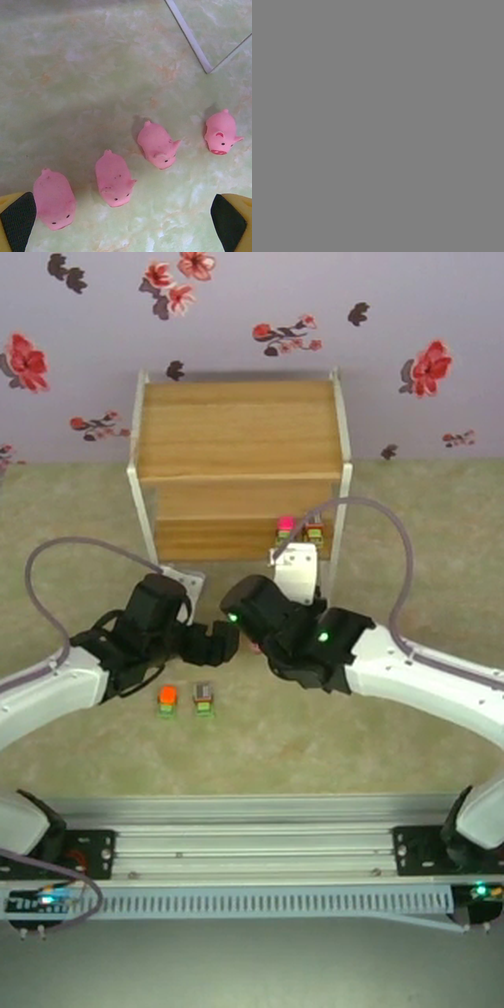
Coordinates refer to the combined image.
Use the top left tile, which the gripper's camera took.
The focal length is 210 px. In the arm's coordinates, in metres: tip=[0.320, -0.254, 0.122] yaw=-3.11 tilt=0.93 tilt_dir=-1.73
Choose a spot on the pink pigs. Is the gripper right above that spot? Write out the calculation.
Pink pigs: at (114, 181)
Spot straight below the gripper: (96, 200)
Offset right in the picture ≈ 0.011 m
Offset up in the picture ≈ 0.016 m
Picture right, in the arm's axes = (cos(yaw), sin(yaw)) = (cos(-3.11), sin(-3.11)) = (-1.000, -0.032)
Picture up, in the arm's axes = (-sin(yaw), cos(yaw)) = (0.032, -1.000)
Move = offset right × picture right + offset up × picture up = 0.011 × (-1.000, -0.032) + 0.016 × (0.032, -1.000) = (-0.010, -0.016) m
New position = tip + move = (0.320, -0.254) + (-0.010, -0.016) = (0.310, -0.270) m
Distance to move = √((-0.010)² + (-0.016)²) = 0.019 m
Lined up (within 0.02 m)? 0.019 < 0.02, so yes
